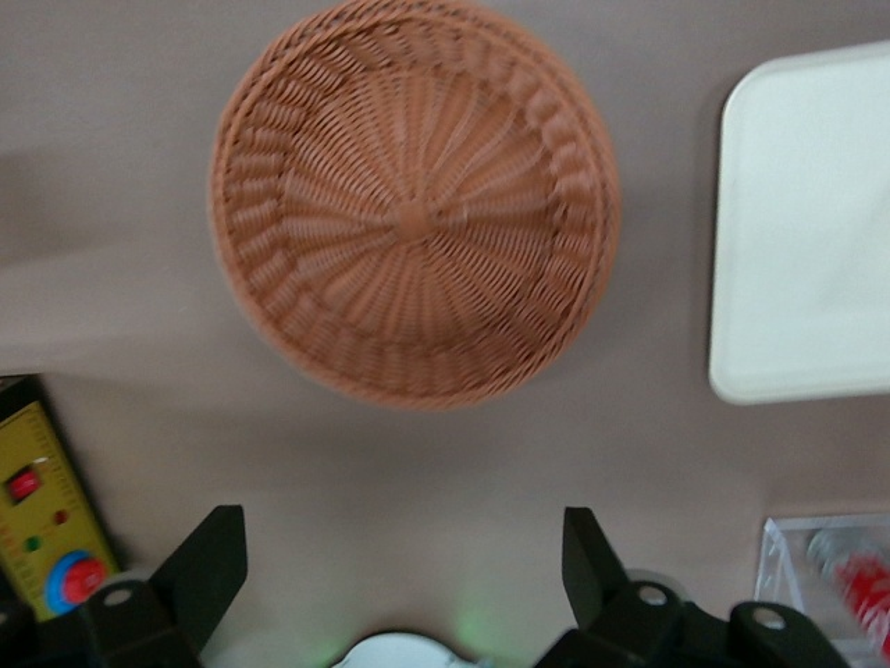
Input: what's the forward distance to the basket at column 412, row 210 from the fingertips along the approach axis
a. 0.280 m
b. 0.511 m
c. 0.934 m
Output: a
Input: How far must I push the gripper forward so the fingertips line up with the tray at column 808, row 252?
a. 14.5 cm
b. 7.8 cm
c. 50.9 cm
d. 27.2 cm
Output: d
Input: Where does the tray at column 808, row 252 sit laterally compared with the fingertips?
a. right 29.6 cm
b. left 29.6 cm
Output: a
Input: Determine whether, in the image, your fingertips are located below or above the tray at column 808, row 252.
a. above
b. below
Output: b
